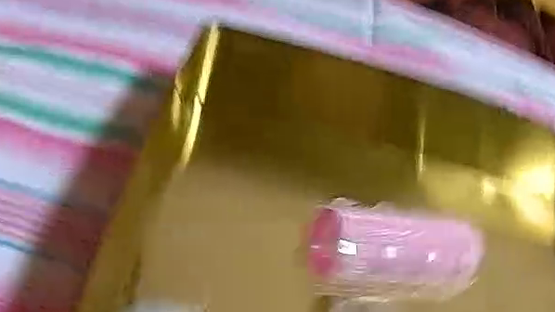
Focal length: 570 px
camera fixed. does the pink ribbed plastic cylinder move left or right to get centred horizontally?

Left.

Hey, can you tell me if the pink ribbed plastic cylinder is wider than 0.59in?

Yep.

